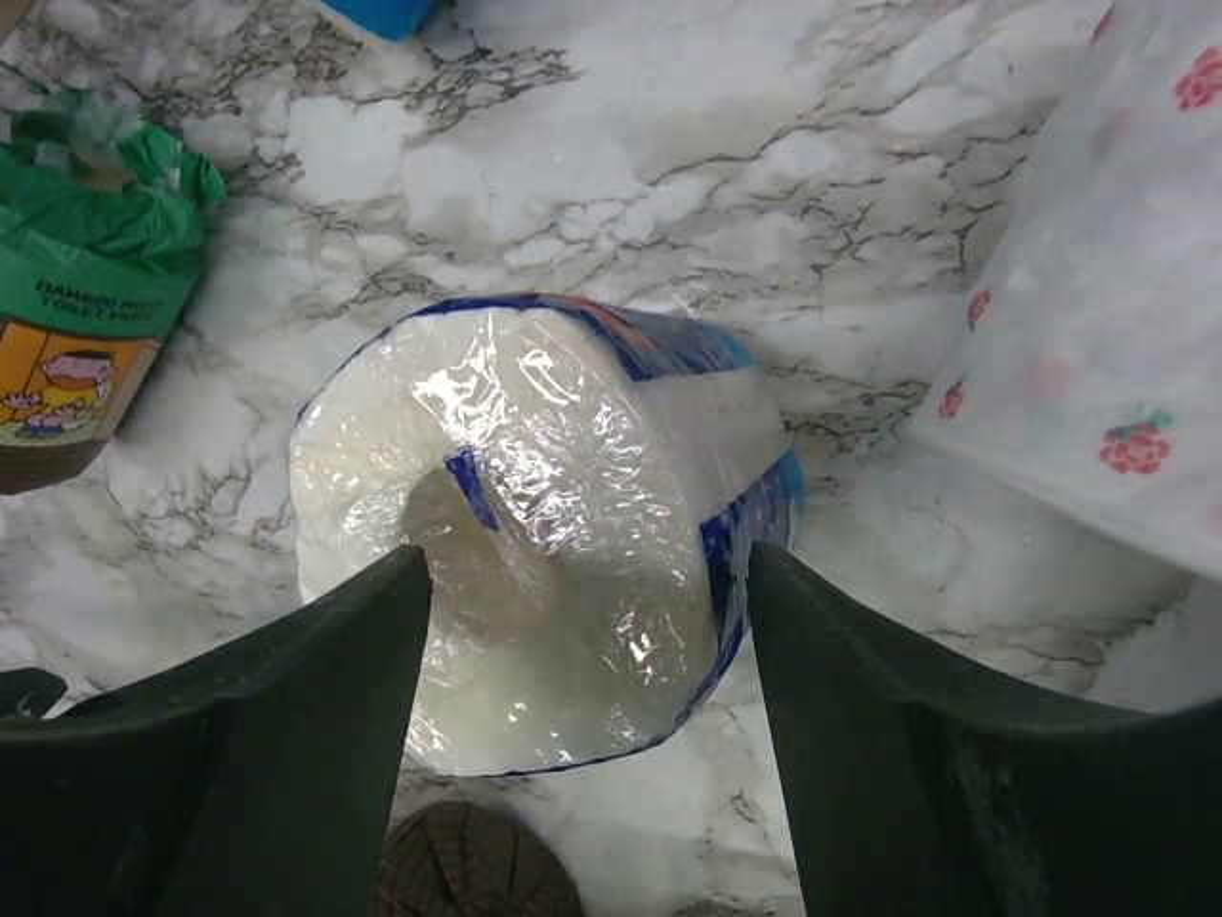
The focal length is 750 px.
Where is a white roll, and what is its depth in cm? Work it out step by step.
Location: (583, 459)
Opposite edges: (527, 297), (573, 764)
Size in pixels = √((573 − 527)² + (764 − 297)²) = 469 px
True size ≈ 9.7 cm
Distance from the camera = focal length × true size / size in pixels = 750 × 9.7 / 469 = 15.5 cm
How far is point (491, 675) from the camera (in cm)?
16.1
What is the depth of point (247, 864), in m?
0.076
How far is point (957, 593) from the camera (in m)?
0.231
